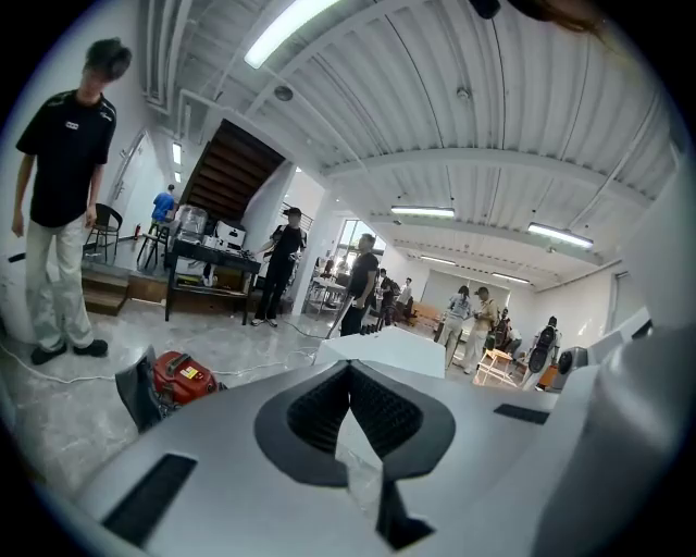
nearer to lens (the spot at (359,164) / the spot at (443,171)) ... The spot at (443,171)
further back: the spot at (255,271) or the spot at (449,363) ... The spot at (449,363)
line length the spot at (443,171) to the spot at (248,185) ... 11.8 ft
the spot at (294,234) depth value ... 6.9 ft
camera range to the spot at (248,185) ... 9.4 ft
